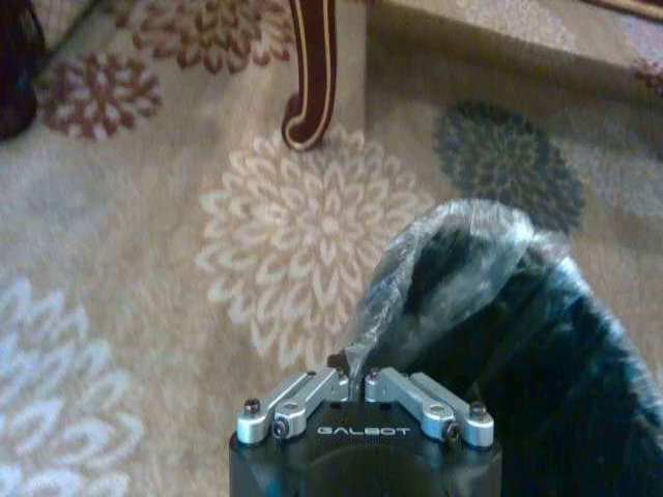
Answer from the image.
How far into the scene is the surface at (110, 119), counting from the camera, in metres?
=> That's 0.648 metres.
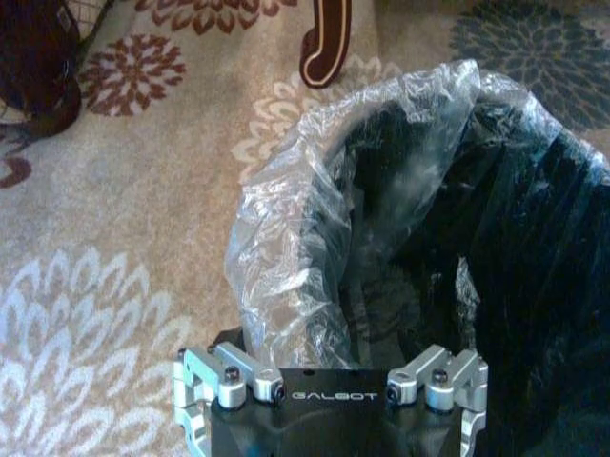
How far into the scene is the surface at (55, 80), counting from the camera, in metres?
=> That's 0.548 metres.
